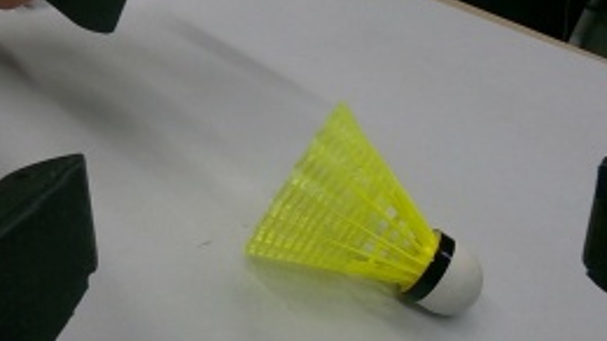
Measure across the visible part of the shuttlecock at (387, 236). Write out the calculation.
True size ≈ 8.0 cm
Endpoints: (291, 175), (478, 295)
Size in pixels = √((478 - 291)² + (295 - 175)²) = 222 px
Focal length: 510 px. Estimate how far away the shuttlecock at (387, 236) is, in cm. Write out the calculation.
Distance from the camera = focal length × true size / size in pixels = 510 × 8.0 / 222 = 18.4 cm
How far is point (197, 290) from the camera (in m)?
0.179
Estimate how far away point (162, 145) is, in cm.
24.2
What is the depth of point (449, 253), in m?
0.173
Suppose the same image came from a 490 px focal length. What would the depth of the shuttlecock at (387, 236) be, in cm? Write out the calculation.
Distance from the camera = focal length × true size / size in pixels = 490 × 8.0 / 222 = 17.7 cm
